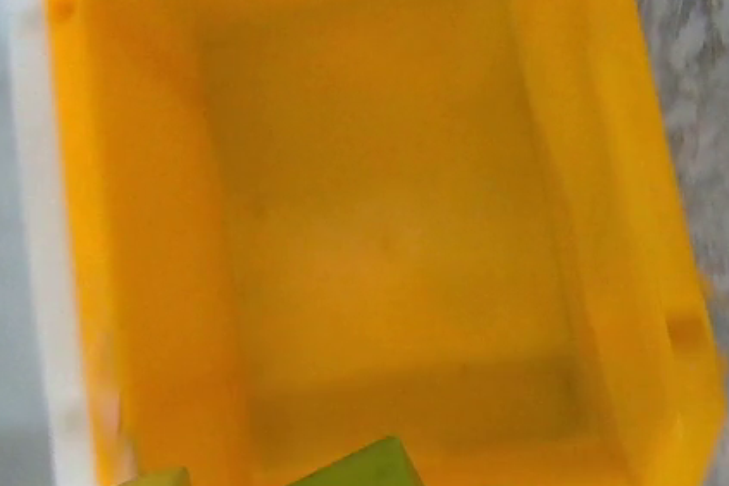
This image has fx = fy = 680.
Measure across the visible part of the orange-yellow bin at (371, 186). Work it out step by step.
Actual size ≈ 12.0 cm
Opposite edges: (72, 223), (670, 161)
Size in pixels = √((670 − 72)² + (223 − 161)²) = 601 px
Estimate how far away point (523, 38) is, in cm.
20.2
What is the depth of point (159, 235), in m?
0.164
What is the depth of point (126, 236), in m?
0.148
